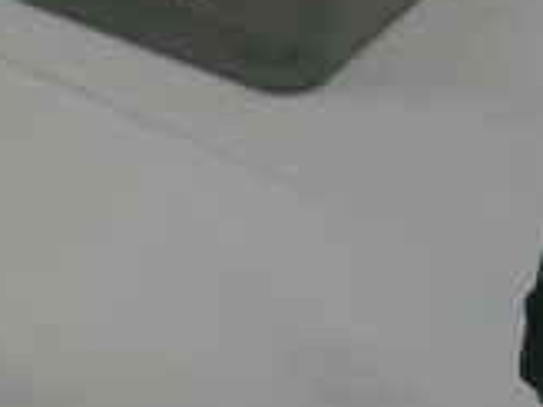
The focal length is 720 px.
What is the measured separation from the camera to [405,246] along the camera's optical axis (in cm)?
22.5

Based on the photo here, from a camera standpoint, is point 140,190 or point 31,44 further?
point 31,44

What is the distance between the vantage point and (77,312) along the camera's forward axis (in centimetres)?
19.3

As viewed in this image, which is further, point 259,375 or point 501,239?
point 501,239

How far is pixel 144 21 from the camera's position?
291 mm

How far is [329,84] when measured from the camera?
0.290m

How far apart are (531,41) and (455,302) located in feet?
0.543

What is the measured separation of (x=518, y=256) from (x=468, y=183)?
34 mm

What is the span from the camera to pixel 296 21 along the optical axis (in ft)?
0.861

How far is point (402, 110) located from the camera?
11.05 inches

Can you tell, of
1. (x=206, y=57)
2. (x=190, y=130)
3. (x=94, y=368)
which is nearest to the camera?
(x=94, y=368)

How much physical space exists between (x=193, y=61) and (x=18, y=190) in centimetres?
9.6

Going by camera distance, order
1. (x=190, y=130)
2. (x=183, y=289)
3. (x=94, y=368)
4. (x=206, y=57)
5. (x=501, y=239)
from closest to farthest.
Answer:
1. (x=94, y=368)
2. (x=183, y=289)
3. (x=501, y=239)
4. (x=190, y=130)
5. (x=206, y=57)

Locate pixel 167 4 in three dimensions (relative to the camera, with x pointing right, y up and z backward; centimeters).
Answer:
(-4.1, 7.8, -28.0)

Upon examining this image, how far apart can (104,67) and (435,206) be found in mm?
141

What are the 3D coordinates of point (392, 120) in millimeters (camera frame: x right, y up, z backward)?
(43, 30, -275)

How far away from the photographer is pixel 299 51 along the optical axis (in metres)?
0.271

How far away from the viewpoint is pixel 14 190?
22.7 centimetres

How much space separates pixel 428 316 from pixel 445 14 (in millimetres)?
184

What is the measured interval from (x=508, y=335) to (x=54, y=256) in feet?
0.418

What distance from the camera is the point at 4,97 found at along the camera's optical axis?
0.267 m

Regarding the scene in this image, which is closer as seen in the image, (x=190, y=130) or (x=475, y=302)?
(x=475, y=302)

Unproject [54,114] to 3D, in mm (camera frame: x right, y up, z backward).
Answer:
(-81, 34, -261)
